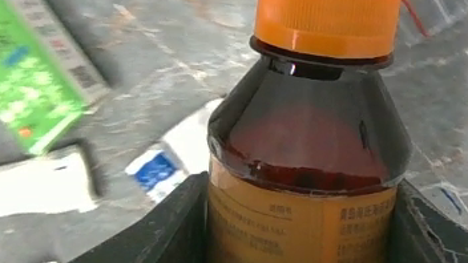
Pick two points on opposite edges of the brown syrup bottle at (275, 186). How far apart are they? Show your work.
Real size ≈ 3.9 cm
Edge pixels: (208, 184), (396, 190)
Size in pixels = √((396 − 208)² + (190 − 184)²) = 188 px
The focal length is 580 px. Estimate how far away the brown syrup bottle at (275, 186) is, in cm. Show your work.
Distance from the camera = focal length × real size / size in pixels = 580 × 3.9 / 188 = 12.0 cm
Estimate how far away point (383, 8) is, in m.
0.108
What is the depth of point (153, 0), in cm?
19.1
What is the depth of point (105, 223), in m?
0.223
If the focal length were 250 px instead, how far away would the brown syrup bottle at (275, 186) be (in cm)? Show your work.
Distance from the camera = focal length × real size / size in pixels = 250 × 3.9 / 188 = 5.2 cm
